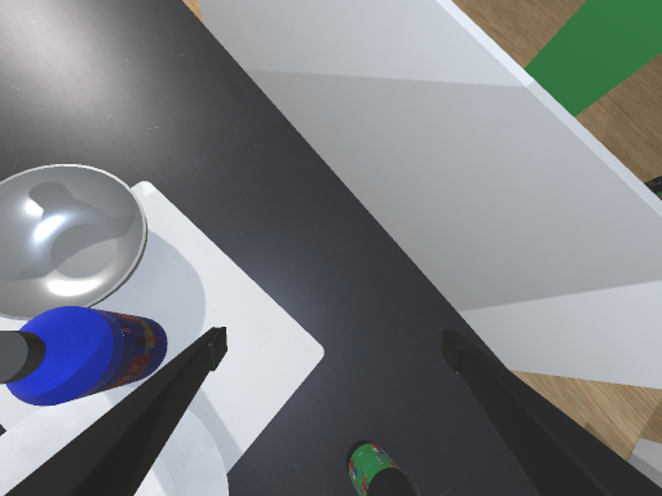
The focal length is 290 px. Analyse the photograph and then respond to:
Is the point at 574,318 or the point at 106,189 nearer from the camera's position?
the point at 106,189

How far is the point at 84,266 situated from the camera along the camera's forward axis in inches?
13.37

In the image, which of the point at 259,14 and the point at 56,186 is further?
the point at 259,14

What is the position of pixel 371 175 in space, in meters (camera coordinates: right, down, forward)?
(0.094, -0.168, 0.669)

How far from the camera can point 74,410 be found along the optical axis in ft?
0.952

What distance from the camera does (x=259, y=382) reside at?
1.113ft

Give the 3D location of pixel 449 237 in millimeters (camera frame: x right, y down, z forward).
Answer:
(241, -22, 591)

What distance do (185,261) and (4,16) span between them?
0.467 m

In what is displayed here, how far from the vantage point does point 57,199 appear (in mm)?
342

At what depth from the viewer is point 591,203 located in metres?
0.355

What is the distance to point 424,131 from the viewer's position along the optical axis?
0.481 m

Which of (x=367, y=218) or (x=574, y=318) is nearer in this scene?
(x=367, y=218)

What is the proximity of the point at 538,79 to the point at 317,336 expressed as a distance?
119.4cm

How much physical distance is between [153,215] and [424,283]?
378mm

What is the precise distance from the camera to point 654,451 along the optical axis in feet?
3.288

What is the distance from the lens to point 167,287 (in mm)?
353

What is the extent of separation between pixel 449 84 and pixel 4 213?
22.01 inches

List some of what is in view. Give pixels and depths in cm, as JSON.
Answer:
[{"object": "bottle", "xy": [376, 472], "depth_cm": 26.7}, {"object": "bowl", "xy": [66, 238], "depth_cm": 34.5}]
